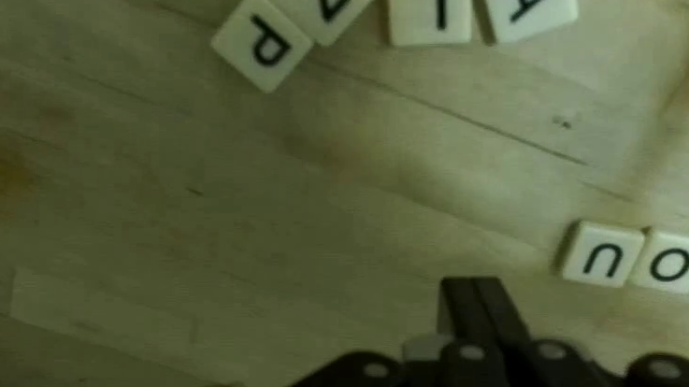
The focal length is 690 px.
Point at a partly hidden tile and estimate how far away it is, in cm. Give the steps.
Pixel: (606, 244)
Edges: (568, 249), (637, 260)
Size in pixels = sqrt((637 - 568)^2 + (260 - 249)^2) = 70 px
Real size: about 2.0 cm
Depth = focal length * real size / size in pixels = 690 * 2.0 / 70 = 19.7 cm
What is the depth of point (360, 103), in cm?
17.6
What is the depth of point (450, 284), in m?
0.162
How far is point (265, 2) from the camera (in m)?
0.158
